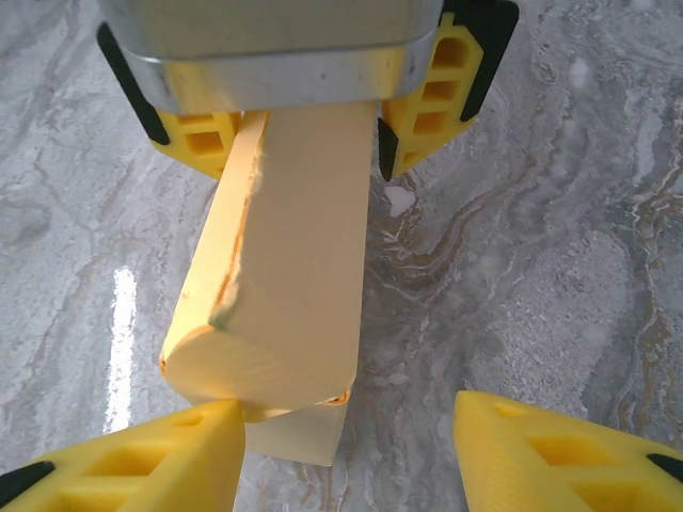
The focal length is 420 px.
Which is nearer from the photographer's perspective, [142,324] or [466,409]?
[466,409]

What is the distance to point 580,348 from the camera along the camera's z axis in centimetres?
21.2

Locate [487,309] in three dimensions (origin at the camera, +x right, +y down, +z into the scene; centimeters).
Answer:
(7.6, 2.8, 22.0)

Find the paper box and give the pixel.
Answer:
[294, 288]

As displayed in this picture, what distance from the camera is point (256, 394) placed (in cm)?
9.4

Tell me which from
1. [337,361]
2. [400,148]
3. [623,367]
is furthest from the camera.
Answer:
[623,367]

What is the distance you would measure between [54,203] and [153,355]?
119 millimetres

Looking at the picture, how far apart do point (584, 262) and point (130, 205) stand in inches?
10.42

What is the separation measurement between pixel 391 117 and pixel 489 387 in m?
0.137

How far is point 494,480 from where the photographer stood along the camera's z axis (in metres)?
0.071

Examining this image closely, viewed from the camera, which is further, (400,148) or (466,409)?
(400,148)

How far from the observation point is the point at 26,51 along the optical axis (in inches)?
11.99

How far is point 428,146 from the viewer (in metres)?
0.149

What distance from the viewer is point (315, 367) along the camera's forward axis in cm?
9.0

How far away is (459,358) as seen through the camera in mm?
208

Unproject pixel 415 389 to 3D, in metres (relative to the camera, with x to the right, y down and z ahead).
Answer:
(0.035, 0.065, 0.201)

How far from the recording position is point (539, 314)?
22.0 centimetres

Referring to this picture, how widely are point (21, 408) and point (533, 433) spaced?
0.226 m
